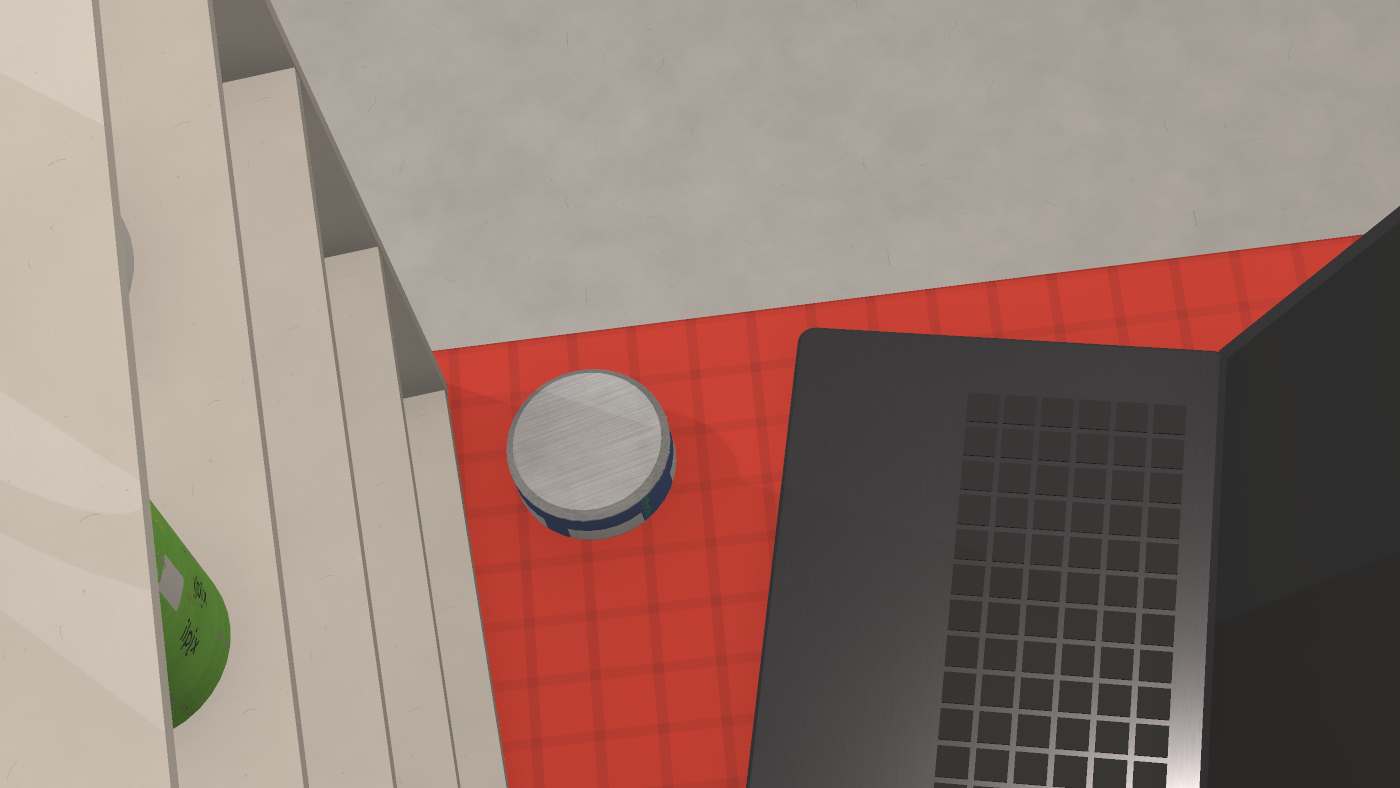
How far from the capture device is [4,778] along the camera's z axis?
0.704m

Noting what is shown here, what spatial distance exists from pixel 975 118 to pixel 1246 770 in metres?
1.138

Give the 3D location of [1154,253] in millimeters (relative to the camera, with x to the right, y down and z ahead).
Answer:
(374, -115, 2275)

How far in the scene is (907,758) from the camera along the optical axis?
135.3 centimetres

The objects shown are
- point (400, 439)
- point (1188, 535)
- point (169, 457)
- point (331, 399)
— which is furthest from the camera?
point (1188, 535)

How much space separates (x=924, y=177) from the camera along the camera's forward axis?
2329 millimetres

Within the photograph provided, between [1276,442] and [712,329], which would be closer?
[1276,442]

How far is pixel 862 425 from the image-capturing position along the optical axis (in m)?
1.430

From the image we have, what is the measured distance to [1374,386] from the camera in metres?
1.250

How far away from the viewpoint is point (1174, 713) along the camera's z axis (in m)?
1.347

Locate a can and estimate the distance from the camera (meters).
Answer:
[591, 454], 1.415 meters

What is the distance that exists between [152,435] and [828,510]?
1.802ft

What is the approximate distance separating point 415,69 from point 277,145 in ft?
4.220

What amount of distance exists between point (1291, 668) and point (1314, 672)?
23mm

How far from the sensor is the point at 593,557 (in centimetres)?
142.9

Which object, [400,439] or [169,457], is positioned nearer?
[169,457]

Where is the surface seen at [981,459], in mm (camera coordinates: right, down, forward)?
(144, 33, 1415)

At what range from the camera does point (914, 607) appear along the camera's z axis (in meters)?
1.385
